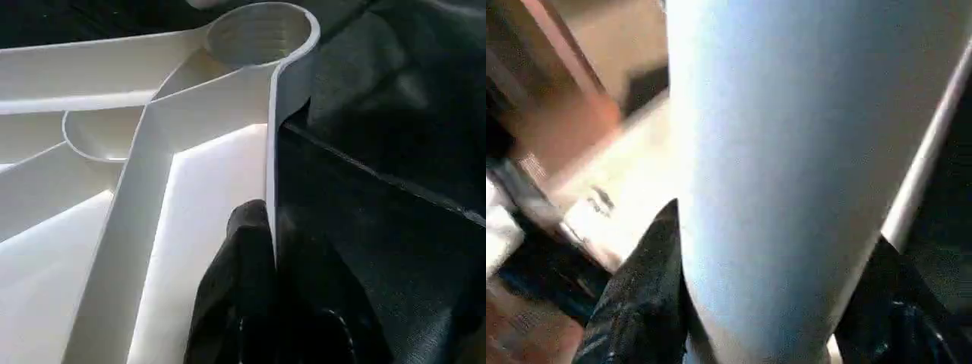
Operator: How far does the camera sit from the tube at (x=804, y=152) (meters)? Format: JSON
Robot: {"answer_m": 0.046}
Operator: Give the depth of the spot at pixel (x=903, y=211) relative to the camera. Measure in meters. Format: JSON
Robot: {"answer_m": 0.244}
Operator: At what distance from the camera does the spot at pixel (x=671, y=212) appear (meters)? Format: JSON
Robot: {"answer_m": 0.086}
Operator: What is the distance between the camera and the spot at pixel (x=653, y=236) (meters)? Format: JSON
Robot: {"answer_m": 0.078}
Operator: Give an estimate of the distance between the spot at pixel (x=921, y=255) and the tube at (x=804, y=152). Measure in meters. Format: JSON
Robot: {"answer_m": 0.244}
